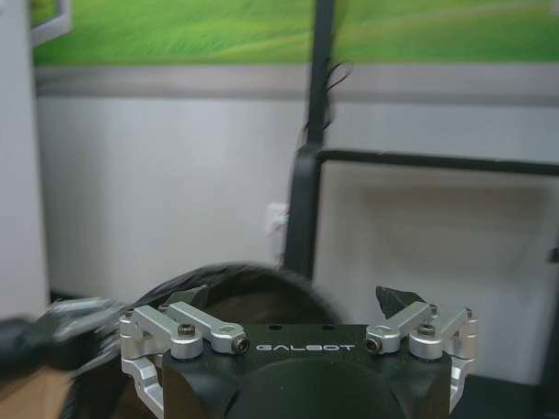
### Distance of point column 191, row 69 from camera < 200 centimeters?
Yes.

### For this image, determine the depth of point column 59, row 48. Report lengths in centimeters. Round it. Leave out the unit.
101

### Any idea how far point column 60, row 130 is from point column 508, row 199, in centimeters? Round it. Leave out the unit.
120

